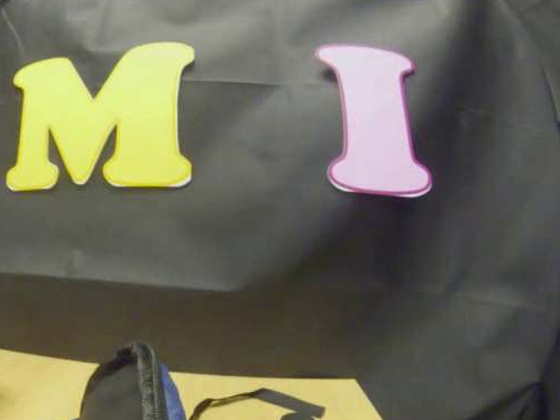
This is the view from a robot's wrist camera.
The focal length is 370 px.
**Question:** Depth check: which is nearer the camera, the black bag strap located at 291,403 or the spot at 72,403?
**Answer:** the spot at 72,403

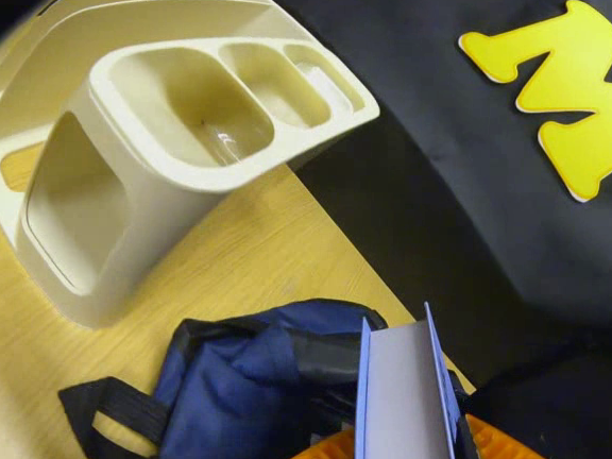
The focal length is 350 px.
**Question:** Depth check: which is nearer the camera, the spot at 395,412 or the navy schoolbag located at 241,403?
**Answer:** the spot at 395,412

